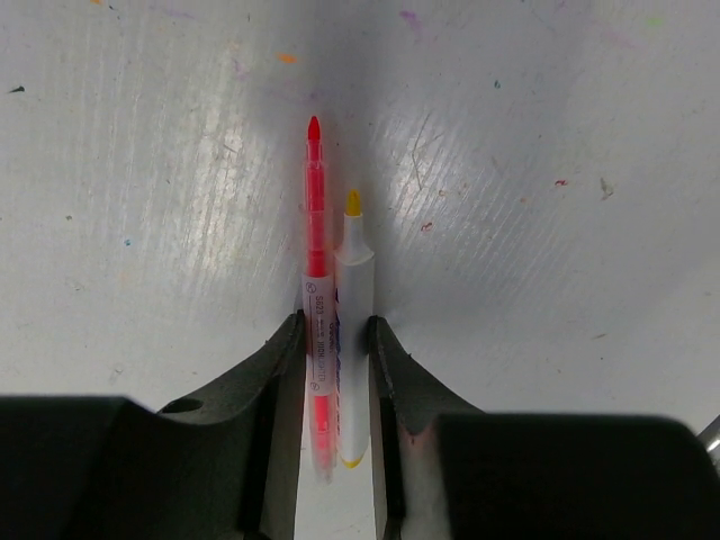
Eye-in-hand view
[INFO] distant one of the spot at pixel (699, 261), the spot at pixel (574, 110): The spot at pixel (699, 261).
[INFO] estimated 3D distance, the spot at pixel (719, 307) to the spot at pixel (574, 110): 10.0 cm.
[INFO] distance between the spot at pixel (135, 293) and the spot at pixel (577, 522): 14.5 cm.
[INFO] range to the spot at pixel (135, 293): 14.4 cm.
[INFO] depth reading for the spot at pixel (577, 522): 3.0 cm.
